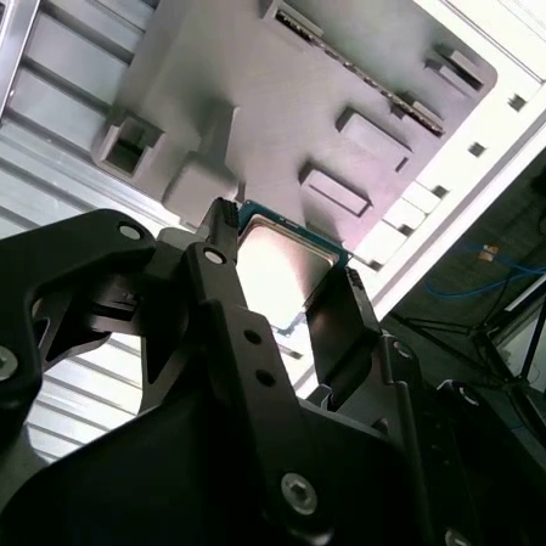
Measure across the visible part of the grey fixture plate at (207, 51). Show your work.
True span: about 22.9 cm
Opposite edges: (133, 63), (446, 140)
Span in pixels = sqrt((446 - 133)^2 + (140 - 63)^2) = 322 px
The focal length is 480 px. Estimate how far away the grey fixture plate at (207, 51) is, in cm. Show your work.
Depth = focal length * true span / span in pixels = 480 * 22.9 / 322 = 34.1 cm
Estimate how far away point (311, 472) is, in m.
0.068
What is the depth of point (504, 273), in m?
1.408
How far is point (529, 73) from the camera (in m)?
0.331
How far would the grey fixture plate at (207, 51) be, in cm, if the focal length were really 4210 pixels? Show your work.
Depth = focal length * true span / span in pixels = 4210 * 22.9 / 322 = 299.4 cm
